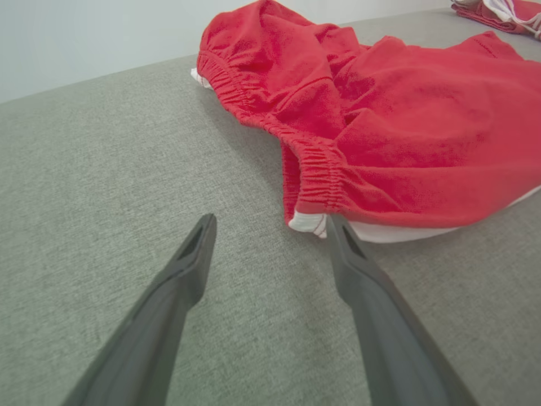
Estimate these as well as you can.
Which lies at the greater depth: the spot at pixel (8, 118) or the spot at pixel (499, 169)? the spot at pixel (8, 118)
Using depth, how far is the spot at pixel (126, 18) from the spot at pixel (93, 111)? about 12.2 inches
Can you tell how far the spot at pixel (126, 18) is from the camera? about 17.4 inches
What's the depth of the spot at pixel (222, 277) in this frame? about 5.3 inches
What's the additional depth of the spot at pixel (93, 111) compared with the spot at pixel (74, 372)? about 5.2 inches
